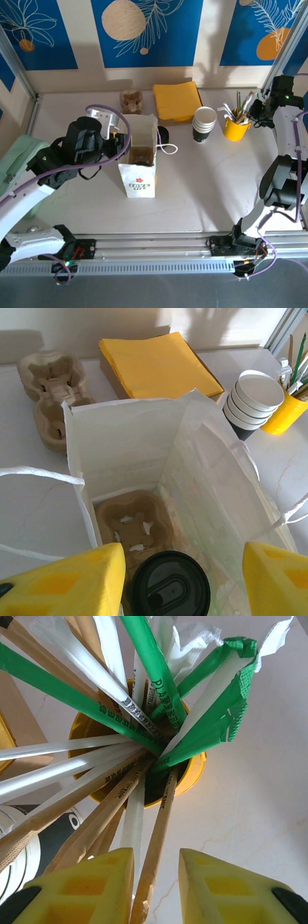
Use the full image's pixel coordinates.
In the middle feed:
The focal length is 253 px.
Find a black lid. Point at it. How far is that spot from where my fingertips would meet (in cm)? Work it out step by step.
Where the fingertips would meet: at (183, 555), depth ≈ 9.4 cm
Black lid: at (169, 590), depth ≈ 26.5 cm
Forward = object depth − fingertip depth = 26.5 − 9.4 = 17.1 cm
Right of the fingertips ≈ -1.2 cm
Down from the fingertips ≈ 10.2 cm
Total distance = √(forward² + right² + down²) = √(17.1² + (-1.2)² + 10.2²) = 19.9 cm
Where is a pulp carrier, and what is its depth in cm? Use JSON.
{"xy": [131, 519], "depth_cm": 41.3}
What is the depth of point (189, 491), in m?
0.314
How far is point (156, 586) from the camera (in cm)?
26.3
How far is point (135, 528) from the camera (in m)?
0.409
